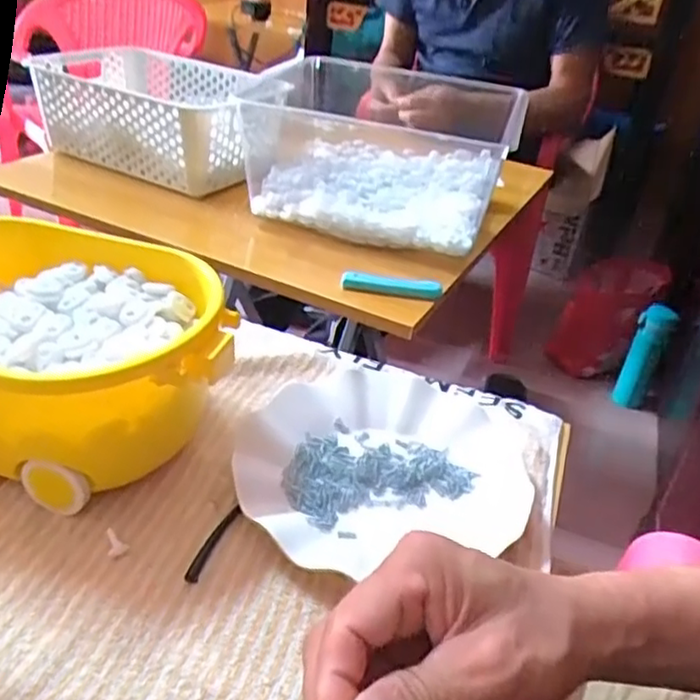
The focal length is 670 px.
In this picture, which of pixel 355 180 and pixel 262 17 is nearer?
pixel 355 180

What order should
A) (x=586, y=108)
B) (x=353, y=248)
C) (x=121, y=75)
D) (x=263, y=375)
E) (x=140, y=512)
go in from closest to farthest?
(x=140, y=512), (x=263, y=375), (x=353, y=248), (x=121, y=75), (x=586, y=108)

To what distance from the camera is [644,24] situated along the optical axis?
153.6 cm

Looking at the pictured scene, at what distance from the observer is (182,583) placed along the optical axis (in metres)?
0.36

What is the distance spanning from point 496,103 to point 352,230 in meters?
0.44

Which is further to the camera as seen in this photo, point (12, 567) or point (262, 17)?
point (262, 17)

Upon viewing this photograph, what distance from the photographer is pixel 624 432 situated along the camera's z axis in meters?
1.40

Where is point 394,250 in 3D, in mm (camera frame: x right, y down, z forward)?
(48, -108, 724)

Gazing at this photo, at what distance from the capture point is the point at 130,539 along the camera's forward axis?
37.4 centimetres

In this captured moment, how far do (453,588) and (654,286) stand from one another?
55.38 inches

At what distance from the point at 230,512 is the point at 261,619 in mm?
74

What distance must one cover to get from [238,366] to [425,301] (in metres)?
0.22

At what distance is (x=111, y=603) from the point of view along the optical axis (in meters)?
0.34

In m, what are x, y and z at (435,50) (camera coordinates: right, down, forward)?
(0.173, -0.608, 1.350)

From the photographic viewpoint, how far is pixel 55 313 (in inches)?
16.36

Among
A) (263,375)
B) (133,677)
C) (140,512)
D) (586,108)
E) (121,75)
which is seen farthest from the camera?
(586,108)

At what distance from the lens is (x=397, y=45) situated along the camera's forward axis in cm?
137.5

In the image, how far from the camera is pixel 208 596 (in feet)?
1.16

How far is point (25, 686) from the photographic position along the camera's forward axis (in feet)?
1.00

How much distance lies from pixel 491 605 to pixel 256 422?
0.22 meters

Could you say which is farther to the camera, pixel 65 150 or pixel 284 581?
pixel 65 150

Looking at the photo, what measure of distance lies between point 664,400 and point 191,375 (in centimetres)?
130.3

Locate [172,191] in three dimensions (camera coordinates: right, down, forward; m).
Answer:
(-0.216, -0.193, 0.812)
